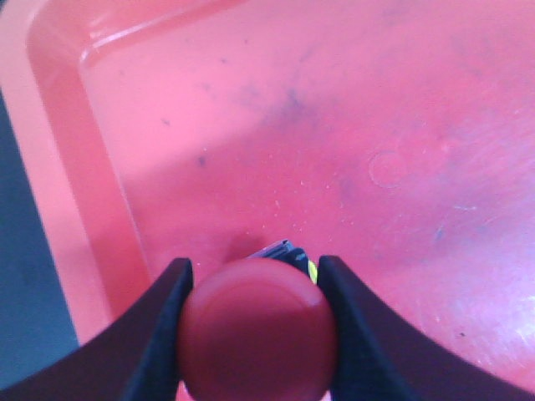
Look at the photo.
Give the lateral move that would center the gripper on the red blob.
Left 0.1 centimeters
the depth at the red blob?
9.6 centimeters
